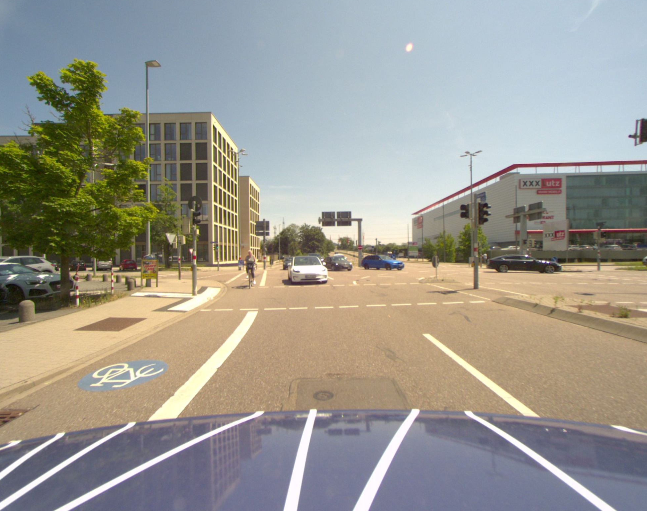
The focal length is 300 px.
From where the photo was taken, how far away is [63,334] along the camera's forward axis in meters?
6.08

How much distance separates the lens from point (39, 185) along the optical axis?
7.33 metres

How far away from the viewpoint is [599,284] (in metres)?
14.8

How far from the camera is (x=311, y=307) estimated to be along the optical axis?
29.5ft

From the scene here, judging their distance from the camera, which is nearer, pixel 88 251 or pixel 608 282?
pixel 88 251

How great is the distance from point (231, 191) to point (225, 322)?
59700mm

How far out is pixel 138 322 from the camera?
24.0 feet

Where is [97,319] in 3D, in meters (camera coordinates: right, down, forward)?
(-5.71, 1.61, 7.41)

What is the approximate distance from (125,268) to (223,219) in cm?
2091

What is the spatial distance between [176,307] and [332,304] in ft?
16.0

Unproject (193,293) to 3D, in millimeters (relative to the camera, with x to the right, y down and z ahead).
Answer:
(-5566, 1611, 12676)

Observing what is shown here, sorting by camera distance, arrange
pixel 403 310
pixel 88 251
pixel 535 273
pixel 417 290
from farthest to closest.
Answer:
pixel 535 273, pixel 417 290, pixel 88 251, pixel 403 310

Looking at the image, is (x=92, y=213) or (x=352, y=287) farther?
(x=352, y=287)

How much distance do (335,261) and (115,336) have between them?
2267 cm

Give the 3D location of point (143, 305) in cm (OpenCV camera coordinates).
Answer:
(-577, 160, 945)

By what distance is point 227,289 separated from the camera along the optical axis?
14619 mm

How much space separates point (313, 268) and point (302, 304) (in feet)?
18.4

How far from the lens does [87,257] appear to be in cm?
891

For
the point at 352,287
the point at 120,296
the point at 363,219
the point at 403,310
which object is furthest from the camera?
the point at 363,219

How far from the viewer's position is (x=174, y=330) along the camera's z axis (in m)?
6.64

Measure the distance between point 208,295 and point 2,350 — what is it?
7.29m

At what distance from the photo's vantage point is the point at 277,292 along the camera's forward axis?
1318cm

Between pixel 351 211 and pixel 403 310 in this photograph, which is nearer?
pixel 403 310
